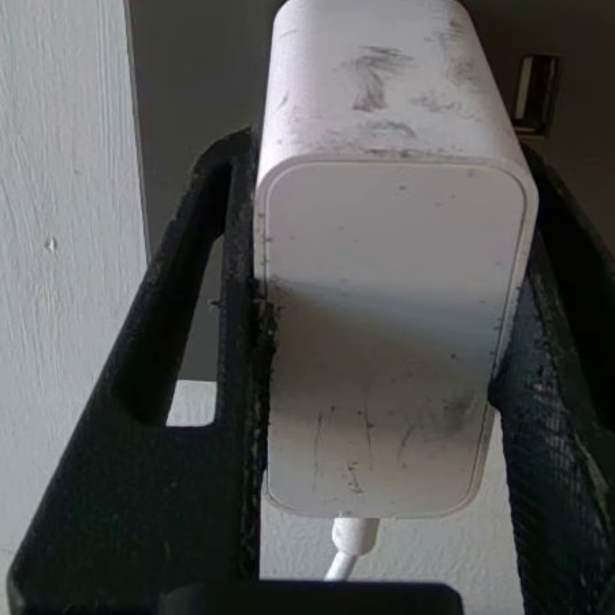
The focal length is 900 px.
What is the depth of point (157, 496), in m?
0.07
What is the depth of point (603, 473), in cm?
7.4
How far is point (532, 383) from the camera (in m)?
0.09
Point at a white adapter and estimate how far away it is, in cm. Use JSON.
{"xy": [392, 172], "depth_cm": 9.2}
